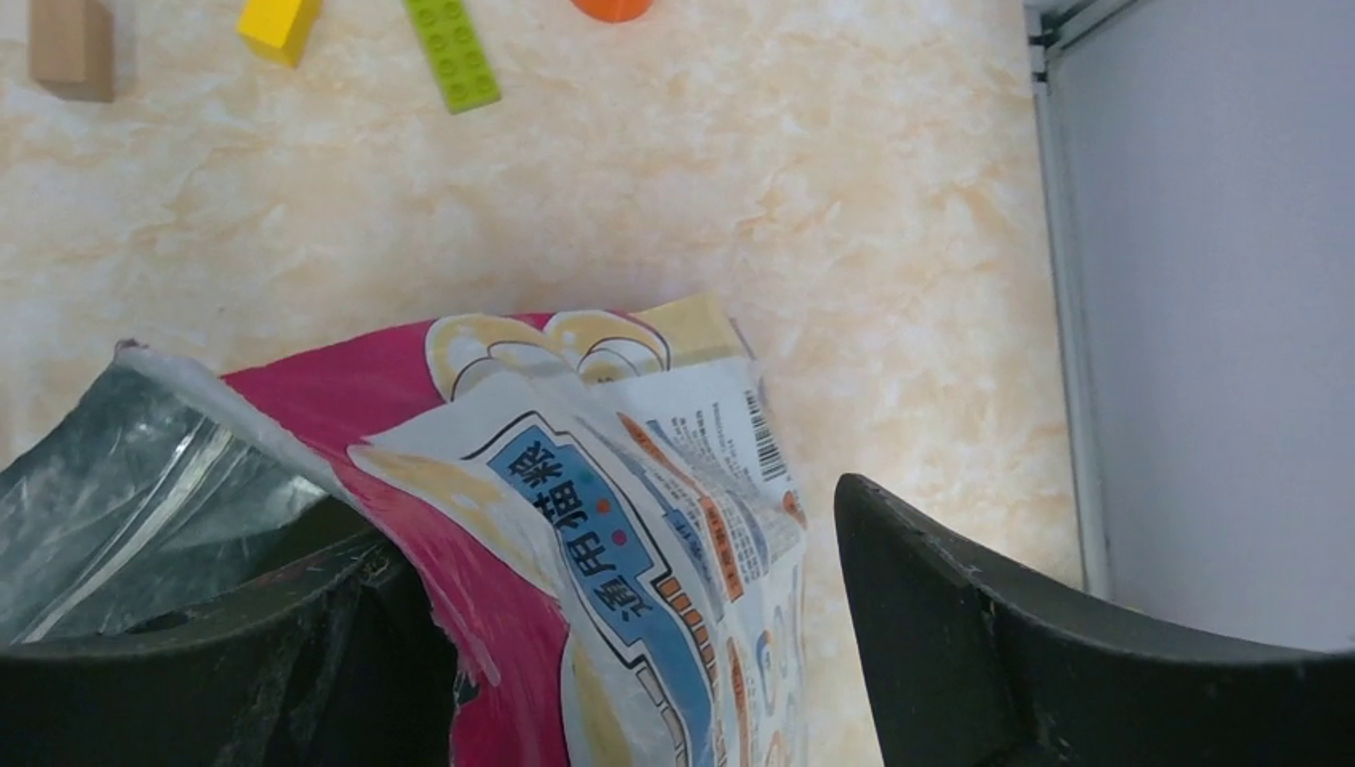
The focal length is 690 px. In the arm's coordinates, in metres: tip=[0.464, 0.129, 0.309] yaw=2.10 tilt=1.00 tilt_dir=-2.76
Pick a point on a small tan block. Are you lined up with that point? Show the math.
Small tan block: at (87, 43)
Where the gripper would land if it went straight down: (565, 473)
Gap right in the picture ≈ -0.255 m
Gap up in the picture ≈ 0.223 m
Picture right, in the arm's axes = (cos(yaw), sin(yaw)) = (cos(2.10), sin(2.10)) = (-0.505, 0.863)
Picture up, in the arm's axes = (-sin(yaw), cos(yaw)) = (-0.863, -0.505)
Move = gap right × picture right + gap up × picture up = -0.255 × (-0.505, 0.863) + 0.223 × (-0.863, -0.505) = (-0.064, -0.333) m
New position = tip + move = (0.464, 0.129) + (-0.064, -0.333) = (0.400, -0.204) m
Distance to move = √((-0.064)² + (-0.333)²) = 0.339 m
Lined up (within 0.02 m)? 0.339 ≥ 0.02, so no
